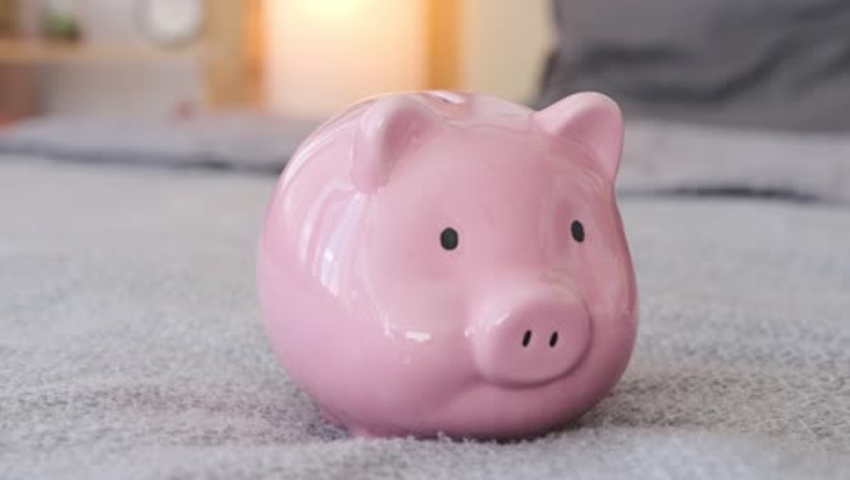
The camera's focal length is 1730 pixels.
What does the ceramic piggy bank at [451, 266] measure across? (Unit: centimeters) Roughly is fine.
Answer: Approximately 11 cm
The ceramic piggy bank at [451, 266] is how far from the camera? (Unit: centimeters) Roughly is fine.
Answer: Approximately 54 cm
